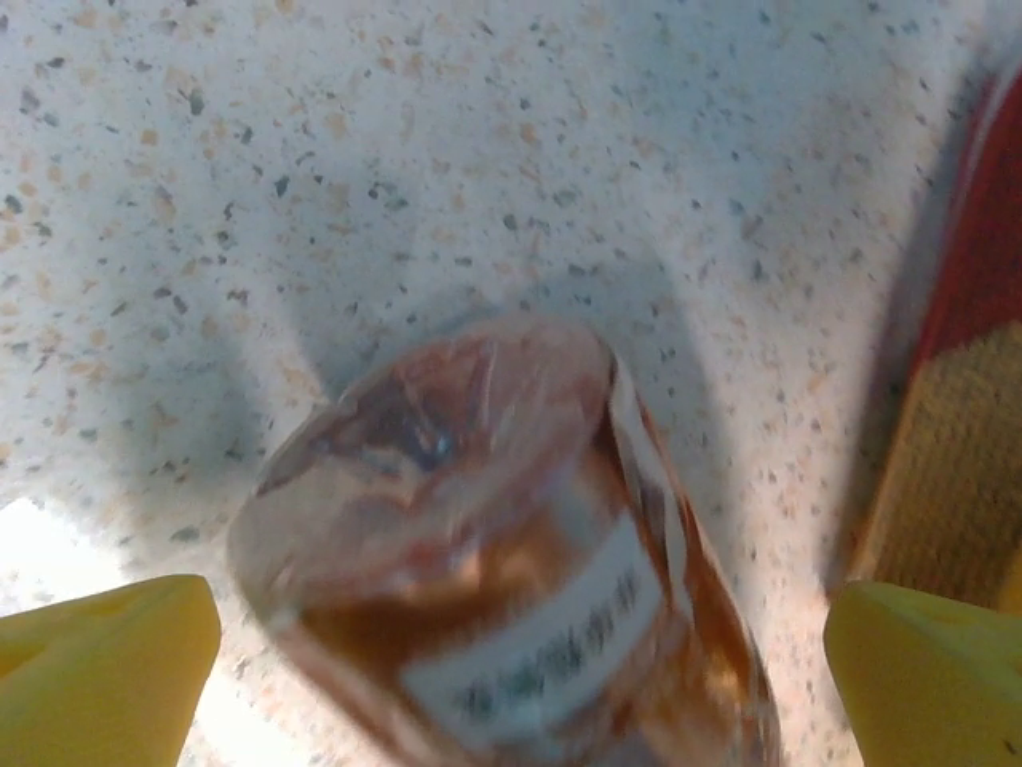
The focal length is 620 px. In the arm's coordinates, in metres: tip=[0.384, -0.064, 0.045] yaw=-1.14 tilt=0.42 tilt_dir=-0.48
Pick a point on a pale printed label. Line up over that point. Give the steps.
Pale printed label: pixel (519, 679)
Spot straight below the gripper: (519, 611)
Error right in the picture ~ -0.010 m
Error up in the picture ~ 0.014 m, ignoring height (the point only appears below the landing spot because of the viewpoint)
Picture right, in the arm's axes = (cos(yaw), sin(yaw)) = (cos(-1.14), sin(-1.14)) = (0.418, -0.909)
Picture up, in the arm's axes = (-sin(yaw), cos(yaw)) = (0.909, 0.418)
Move = error right * picture right + error up * picture up = -0.010 * (0.418, -0.909) + 0.014 * (0.909, 0.418) = (0.009, 0.015) m
Goal = tip + move = (0.384, -0.064) + (0.009, 0.015) = (0.393, -0.049) m
Distance to move = sqrt(0.009**2 + 0.015**2) = 0.017 m
Already lined up (within 0.02 m)? 0.017 < 0.02, so yes
